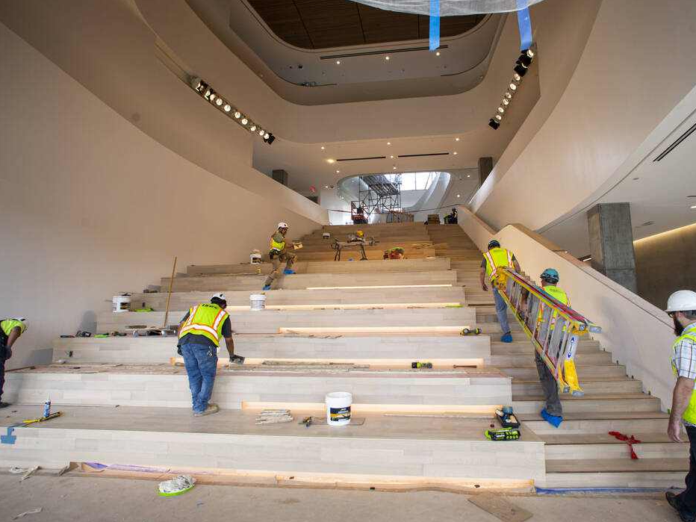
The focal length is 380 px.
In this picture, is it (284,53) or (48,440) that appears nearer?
(48,440)

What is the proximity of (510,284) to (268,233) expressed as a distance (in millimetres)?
7965

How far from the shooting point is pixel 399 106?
13164mm

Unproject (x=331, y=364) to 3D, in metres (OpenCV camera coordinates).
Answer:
(-0.17, 1.28, 4.64)

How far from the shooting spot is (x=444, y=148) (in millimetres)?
14121

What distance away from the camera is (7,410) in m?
4.53

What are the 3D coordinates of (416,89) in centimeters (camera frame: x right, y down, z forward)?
(262, -633, 1397)

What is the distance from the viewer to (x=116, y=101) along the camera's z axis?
7299mm

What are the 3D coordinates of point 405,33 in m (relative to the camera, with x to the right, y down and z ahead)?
(2.12, -8.10, 13.52)

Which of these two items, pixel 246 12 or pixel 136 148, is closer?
pixel 136 148

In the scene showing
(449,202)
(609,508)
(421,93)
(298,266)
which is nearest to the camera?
(609,508)

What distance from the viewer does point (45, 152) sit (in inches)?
229

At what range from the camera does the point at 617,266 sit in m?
5.60

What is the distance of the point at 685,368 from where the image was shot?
2.07 metres

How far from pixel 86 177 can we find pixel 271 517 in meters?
5.95

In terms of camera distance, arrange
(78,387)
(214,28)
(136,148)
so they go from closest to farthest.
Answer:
1. (78,387)
2. (136,148)
3. (214,28)

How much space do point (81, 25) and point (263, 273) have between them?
16.6 feet

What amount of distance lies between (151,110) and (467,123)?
9.28 metres

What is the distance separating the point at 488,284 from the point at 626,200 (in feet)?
8.92

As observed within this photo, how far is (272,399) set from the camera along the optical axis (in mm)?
4070

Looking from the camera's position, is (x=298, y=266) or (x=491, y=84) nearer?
(x=298, y=266)

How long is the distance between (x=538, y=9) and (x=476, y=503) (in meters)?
9.72

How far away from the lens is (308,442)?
3.25m
